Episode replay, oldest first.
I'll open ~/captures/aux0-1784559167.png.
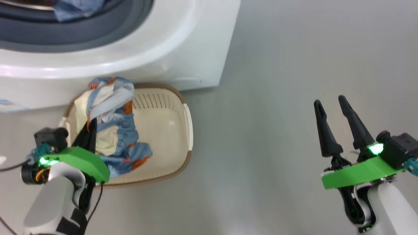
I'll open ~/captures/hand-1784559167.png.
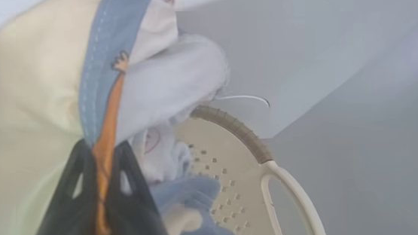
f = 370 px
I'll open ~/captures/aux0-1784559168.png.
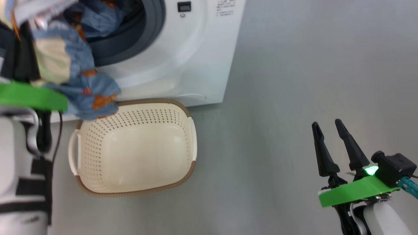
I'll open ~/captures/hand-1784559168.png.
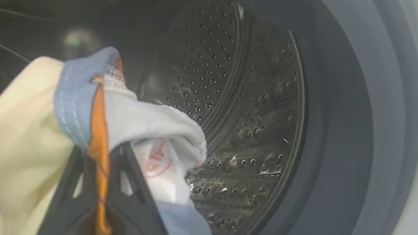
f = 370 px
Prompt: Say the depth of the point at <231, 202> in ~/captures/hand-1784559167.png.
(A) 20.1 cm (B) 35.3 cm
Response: (B)

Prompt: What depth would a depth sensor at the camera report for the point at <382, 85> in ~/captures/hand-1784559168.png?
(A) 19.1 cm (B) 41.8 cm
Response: (A)

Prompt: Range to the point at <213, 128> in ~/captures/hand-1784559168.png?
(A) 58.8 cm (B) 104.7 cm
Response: (A)

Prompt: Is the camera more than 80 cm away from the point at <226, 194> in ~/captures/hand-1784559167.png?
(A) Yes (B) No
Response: (B)

